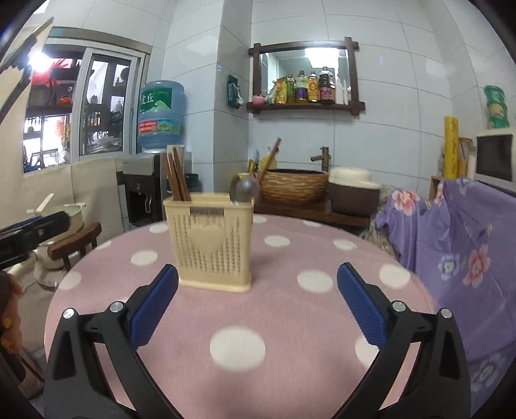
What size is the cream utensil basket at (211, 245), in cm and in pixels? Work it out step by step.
Physical span ≈ 17.2 cm
Edge pixels: (205, 288), (208, 193)
Apparent span = √((208 - 205)² + (288 - 193)²) = 95 px
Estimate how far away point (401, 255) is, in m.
0.609
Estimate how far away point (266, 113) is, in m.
1.262
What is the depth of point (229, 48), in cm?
94.9
